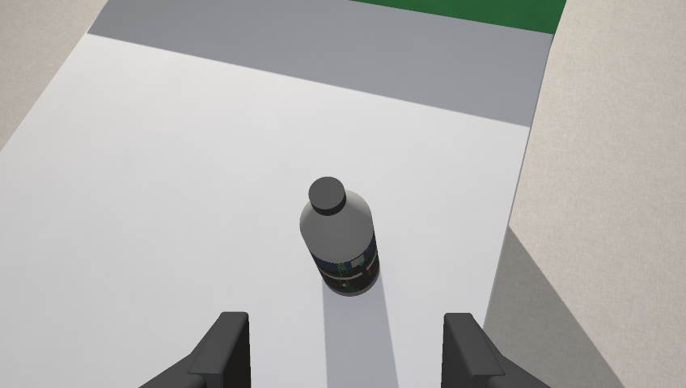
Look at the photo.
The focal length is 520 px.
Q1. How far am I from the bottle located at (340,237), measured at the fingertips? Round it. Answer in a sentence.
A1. The bottle located at (340,237) sits 30 centimetres from the gripper's fingertips.

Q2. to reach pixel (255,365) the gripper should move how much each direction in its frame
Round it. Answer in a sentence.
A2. Seen from the gripper's frame, the fingertips reach pixel (255,365) by moving 10 centimetres to the left, 22 centimetres down and 38 centimetres forward.

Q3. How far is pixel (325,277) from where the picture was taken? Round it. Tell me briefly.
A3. Pixel (325,277) sits 54 centimetres from the camera.

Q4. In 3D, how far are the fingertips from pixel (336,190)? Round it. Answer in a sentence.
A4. From the fingertips, the distance to pixel (336,190) comes to 28 centimetres.

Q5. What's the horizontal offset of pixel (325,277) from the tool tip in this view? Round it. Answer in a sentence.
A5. The sideways correction needed to align the end effector with pixel (325,277) is 2 centimetres to the left.

